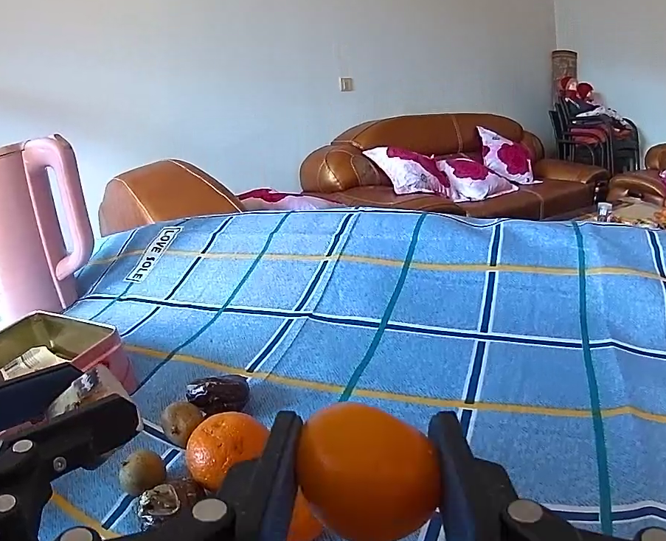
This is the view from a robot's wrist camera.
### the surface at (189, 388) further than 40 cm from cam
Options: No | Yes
No

